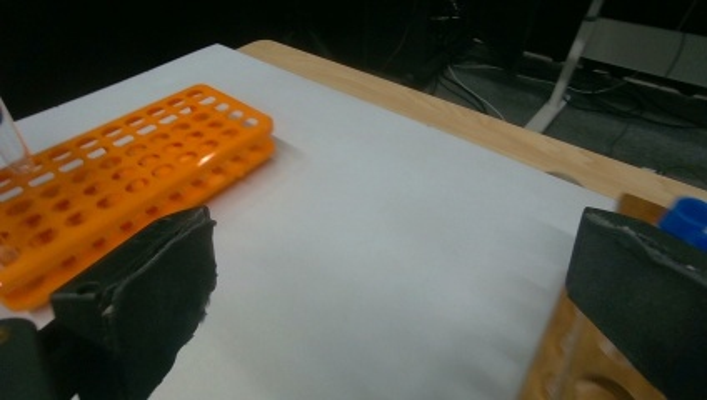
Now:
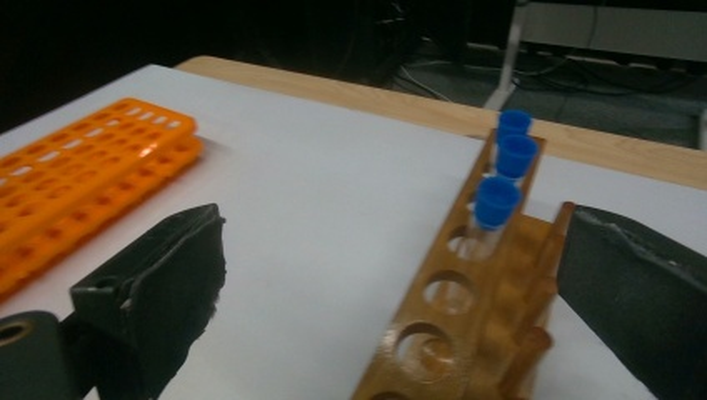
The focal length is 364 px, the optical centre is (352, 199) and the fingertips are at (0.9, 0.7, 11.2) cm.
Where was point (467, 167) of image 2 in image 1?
[566, 216]
